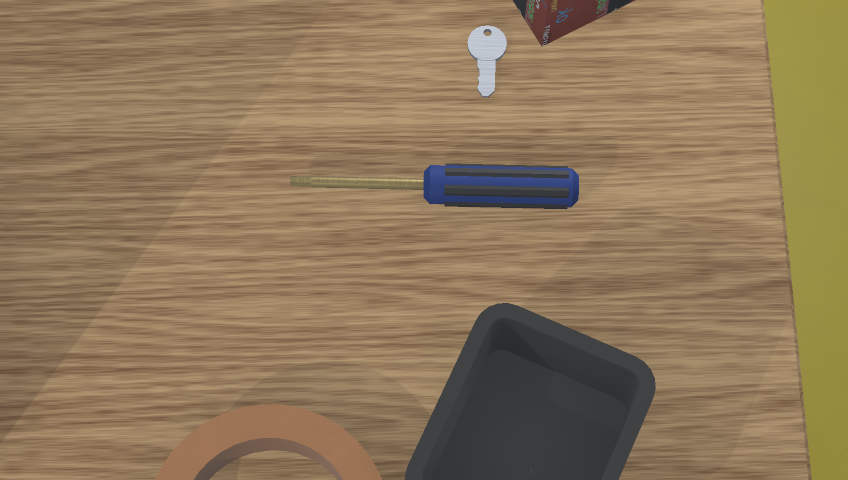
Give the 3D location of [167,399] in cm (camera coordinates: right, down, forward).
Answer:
(-11.7, 7.3, 80.4)

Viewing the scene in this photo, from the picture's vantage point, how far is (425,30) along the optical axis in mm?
869

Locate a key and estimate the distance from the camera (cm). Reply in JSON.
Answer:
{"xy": [487, 55], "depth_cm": 86.1}

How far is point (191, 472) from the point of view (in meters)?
0.77

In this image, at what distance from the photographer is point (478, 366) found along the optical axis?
787 millimetres

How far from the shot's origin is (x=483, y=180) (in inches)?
32.31

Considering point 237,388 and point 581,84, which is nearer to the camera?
point 237,388

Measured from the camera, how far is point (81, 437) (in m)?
0.80

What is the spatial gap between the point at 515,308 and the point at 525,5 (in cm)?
17.1

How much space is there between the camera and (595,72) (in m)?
0.86

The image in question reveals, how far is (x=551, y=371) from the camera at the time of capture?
80.5 cm

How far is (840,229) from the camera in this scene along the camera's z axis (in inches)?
63.31

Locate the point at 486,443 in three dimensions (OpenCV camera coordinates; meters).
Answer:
(0.028, 0.092, 0.794)

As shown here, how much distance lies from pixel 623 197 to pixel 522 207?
5.0 centimetres

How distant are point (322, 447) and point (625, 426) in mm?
133

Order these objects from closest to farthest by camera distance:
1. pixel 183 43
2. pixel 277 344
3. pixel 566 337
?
pixel 566 337
pixel 277 344
pixel 183 43

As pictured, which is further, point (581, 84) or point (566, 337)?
point (581, 84)

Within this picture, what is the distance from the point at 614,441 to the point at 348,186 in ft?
0.56
